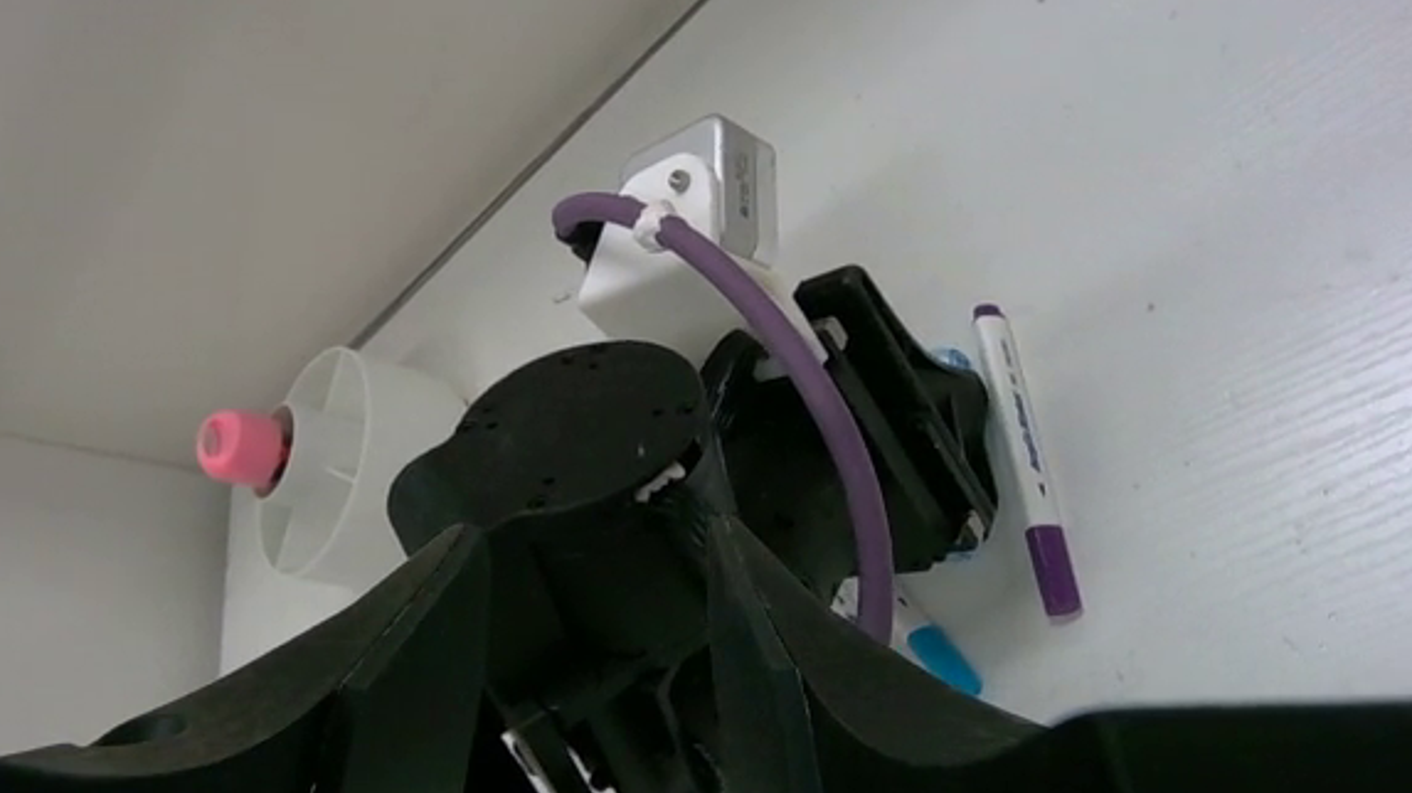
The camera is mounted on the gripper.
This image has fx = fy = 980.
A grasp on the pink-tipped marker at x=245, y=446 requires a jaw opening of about 5.2 centimetres.
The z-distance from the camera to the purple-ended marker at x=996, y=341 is 37.9 centimetres.
